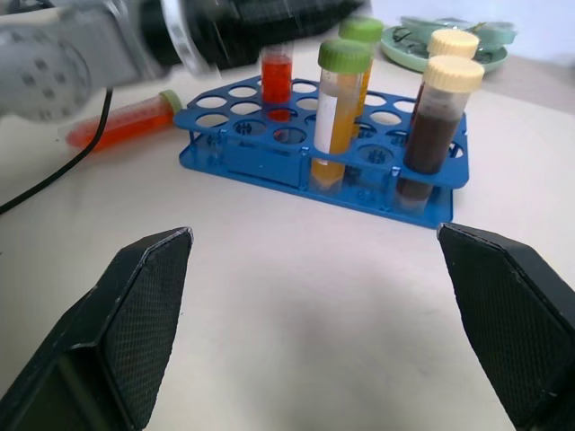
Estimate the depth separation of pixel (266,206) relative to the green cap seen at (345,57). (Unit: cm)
My estimate is 6.3 centimeters.
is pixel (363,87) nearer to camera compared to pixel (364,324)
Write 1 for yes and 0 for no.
0
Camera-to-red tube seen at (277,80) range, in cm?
31.4 centimeters.
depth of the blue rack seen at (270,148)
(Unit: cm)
I'd estimate 28.1 centimeters.
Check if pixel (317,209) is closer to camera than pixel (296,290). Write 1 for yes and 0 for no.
0
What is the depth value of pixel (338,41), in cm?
23.3 centimeters from the camera.
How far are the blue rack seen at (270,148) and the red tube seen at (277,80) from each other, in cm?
7.5 centimeters
